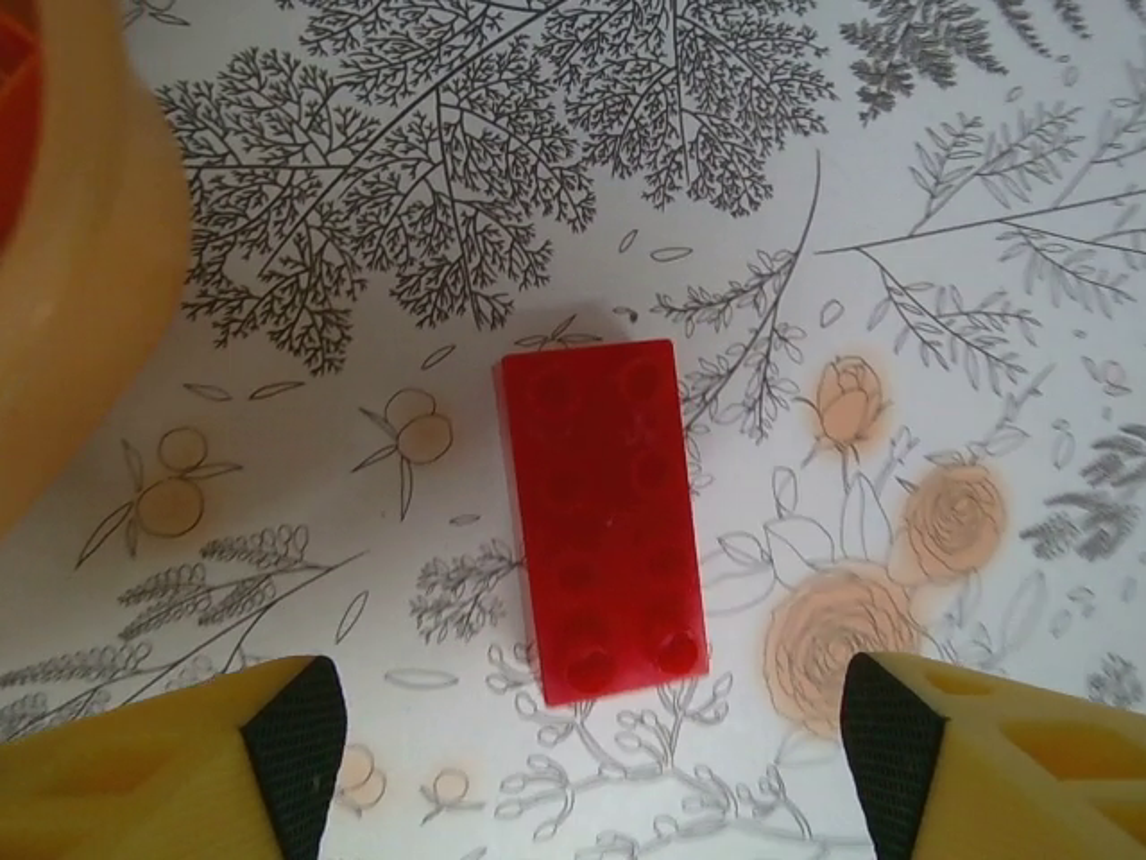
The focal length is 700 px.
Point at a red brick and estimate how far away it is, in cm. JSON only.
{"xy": [600, 520], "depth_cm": 12.4}
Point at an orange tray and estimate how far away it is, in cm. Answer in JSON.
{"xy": [81, 303], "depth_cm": 7.7}
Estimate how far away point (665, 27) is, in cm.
14.5
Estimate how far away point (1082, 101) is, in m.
0.167
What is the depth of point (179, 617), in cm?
12.8
